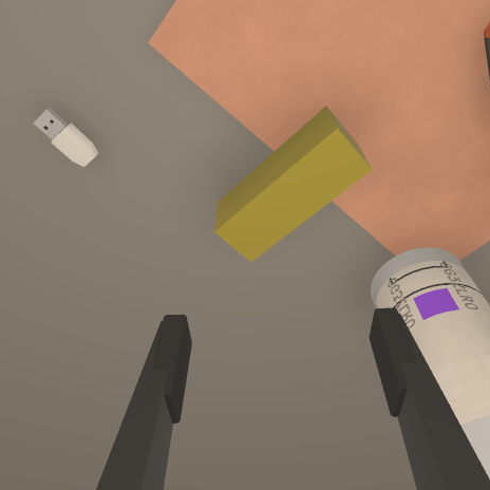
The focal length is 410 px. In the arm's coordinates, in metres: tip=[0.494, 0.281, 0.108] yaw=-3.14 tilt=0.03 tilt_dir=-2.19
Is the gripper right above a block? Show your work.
Block: pixel (290, 186)
Spot straight below the gripper: (269, 201)
Error right in the picture ≈ 0.011 m
Error up in the picture ≈ 0.009 m
Picture right, in the arm's axes = (cos(yaw), sin(yaw)) = (cos(-3.14), sin(-3.14)) = (-1.000, -0.002)
Picture up, in the arm's axes = (-sin(yaw), cos(yaw)) = (0.002, -1.000)
Move = error right * picture right + error up * picture up = 0.011 * (-1.000, -0.002) + 0.009 * (0.002, -1.000) = (-0.011, -0.009) m
New position = tip + move = (0.494, 0.281) + (-0.011, -0.009) = (0.483, 0.272) m
Length of the move = sqrt((-0.011)^2 + (-0.009)^2) = 0.014 m
Lined up (within 0.02 m)? 0.014 < 0.02, so yes
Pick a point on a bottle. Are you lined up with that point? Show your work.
Bottle: pixel (489, 383)
Spot straight below the gripper: (269, 201)
Error right in the picture ≈ 0.101 m
Error up in the picture ≈ -0.061 m
Picture right, in the arm's axes = (cos(yaw), sin(yaw)) = (cos(-3.14), sin(-3.14)) = (-1.000, -0.002)
Picture up, in the arm's axes = (-sin(yaw), cos(yaw)) = (0.002, -1.000)
Move = error right * picture right + error up * picture up = 0.101 * (-1.000, -0.002) + (-0.061) * (0.002, -1.000) = (-0.101, 0.061) m
New position = tip + move = (0.494, 0.281) + (-0.101, 0.061) = (0.393, 0.342) m
Length of the move = sqrt((-0.101)^2 + 0.061^2) = 0.118 m
Lined up (within 0.02 m)? 0.118 >= 0.02, so no
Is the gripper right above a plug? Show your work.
Plug: pixel (67, 137)
Spot straight below the gripper: (269, 201)
Error right in the picture ≈ -0.108 m
Error up in the picture ≈ 0.029 m
Picture right, in the arm's axes = (cos(yaw), sin(yaw)) = (cos(-3.14), sin(-3.14)) = (-1.000, -0.002)
Picture up, in the arm's axes = (-sin(yaw), cos(yaw)) = (0.002, -1.000)
Move = error right * picture right + error up * picture up = -0.108 * (-1.000, -0.002) + 0.029 * (0.002, -1.000) = (0.108, -0.029) m
New position = tip + move = (0.494, 0.281) + (0.108, -0.029) = (0.602, 0.252) m
Length of the move = sqrt(0.108^2 + (-0.029)^2) = 0.112 m
Lined up (within 0.02 m)? 0.112 >= 0.02, so no
